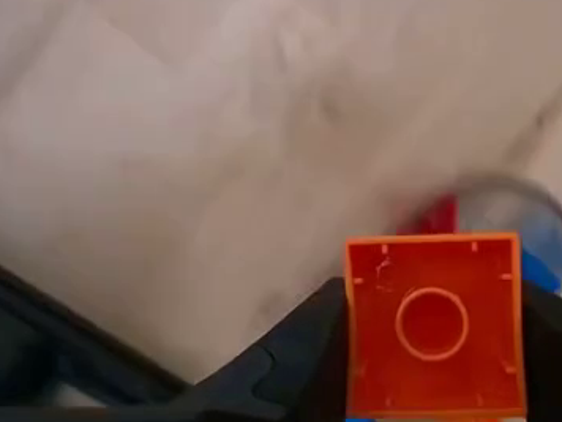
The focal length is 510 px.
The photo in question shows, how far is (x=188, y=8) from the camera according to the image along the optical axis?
0.745ft

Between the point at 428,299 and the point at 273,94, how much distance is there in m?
0.160

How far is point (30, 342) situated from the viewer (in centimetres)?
23.7

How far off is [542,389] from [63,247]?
0.745 feet

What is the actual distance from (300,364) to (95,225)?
202mm

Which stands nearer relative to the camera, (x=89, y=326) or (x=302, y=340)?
(x=302, y=340)

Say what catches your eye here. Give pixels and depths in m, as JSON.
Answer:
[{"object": "red-orange square block", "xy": [433, 326], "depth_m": 0.091}]

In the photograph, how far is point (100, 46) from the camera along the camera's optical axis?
233 millimetres

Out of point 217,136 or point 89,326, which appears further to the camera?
point 89,326

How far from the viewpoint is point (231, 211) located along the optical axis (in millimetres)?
246

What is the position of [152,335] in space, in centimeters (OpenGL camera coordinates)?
(-6.1, -6.1, -26.2)

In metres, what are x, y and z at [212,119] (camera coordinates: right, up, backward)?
(-0.029, 0.041, -0.237)

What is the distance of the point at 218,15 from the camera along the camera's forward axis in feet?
0.744

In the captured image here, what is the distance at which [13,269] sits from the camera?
0.845ft

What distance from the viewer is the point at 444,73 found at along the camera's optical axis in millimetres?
226

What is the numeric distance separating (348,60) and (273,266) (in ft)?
0.335

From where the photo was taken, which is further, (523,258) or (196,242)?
(196,242)

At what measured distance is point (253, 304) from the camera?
256mm
